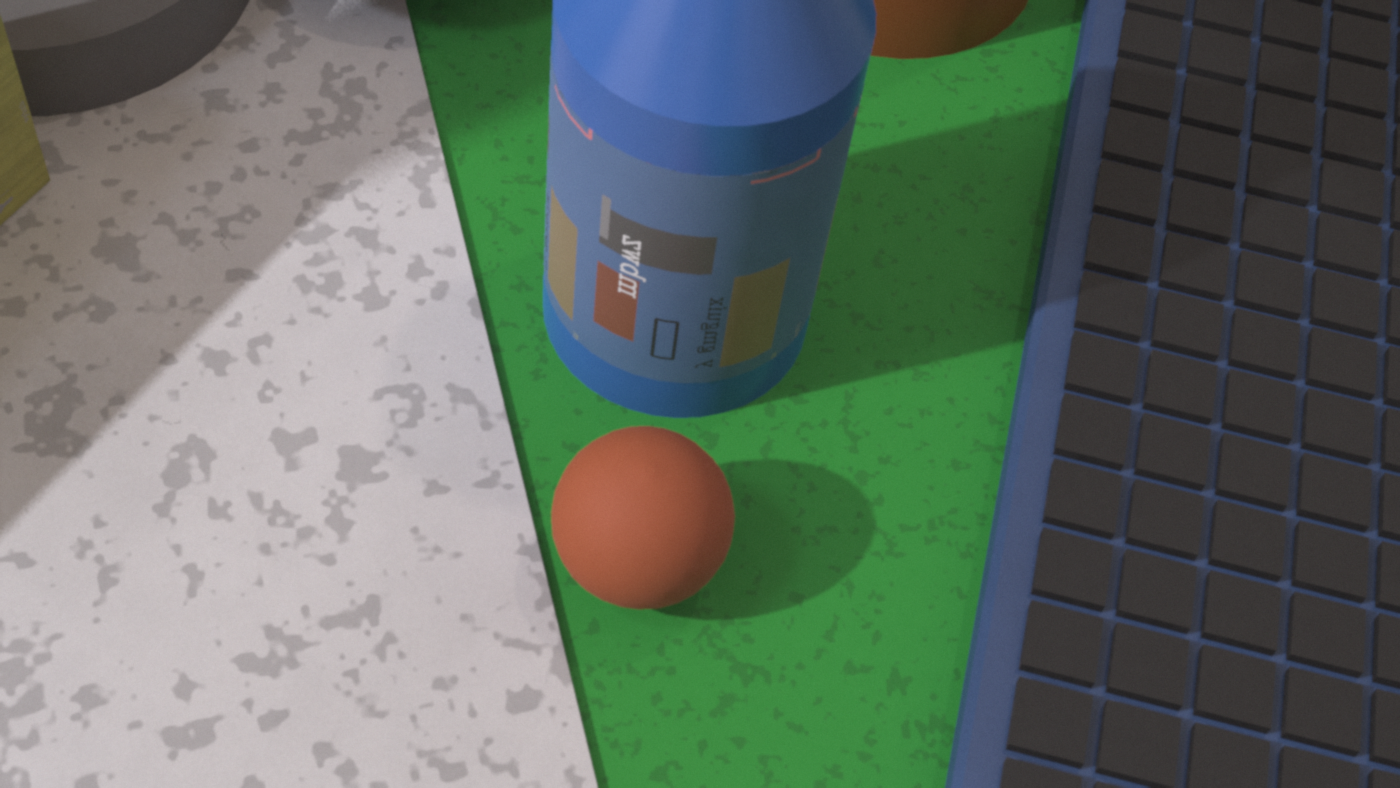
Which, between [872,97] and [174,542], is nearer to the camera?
[174,542]

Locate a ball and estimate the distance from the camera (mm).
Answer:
(642,517), 387 mm

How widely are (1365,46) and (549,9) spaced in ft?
0.738

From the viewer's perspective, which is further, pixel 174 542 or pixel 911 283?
pixel 911 283

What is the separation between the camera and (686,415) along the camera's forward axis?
446mm

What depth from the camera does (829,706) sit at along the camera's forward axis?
0.408m

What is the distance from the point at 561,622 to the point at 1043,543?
0.356ft

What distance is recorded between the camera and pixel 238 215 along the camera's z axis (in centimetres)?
46.6

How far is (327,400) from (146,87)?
0.357 ft

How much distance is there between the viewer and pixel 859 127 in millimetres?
504

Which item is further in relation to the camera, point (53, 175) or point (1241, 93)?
point (1241, 93)

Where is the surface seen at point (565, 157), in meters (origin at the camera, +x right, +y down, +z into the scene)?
(-0.028, -0.050, 0.395)

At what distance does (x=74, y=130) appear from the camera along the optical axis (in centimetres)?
47.6

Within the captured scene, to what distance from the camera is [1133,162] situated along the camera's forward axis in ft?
1.592

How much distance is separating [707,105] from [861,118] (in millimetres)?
153

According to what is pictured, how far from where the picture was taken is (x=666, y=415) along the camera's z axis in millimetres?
446

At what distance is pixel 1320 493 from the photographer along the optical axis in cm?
43.0

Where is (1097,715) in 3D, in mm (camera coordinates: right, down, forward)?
(84, 68, 397)
